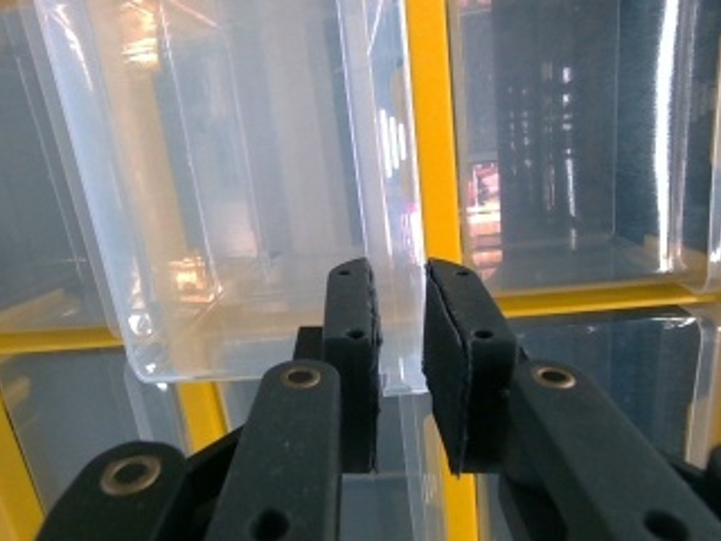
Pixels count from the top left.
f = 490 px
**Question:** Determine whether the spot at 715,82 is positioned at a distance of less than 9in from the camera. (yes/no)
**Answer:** Yes.

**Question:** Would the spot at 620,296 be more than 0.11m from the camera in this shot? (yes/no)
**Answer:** Yes.

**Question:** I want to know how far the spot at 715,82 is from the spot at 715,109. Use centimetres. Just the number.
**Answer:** 0.7

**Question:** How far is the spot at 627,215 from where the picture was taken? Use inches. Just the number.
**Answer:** 6.3

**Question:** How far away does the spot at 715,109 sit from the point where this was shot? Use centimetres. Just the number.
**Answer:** 14.2

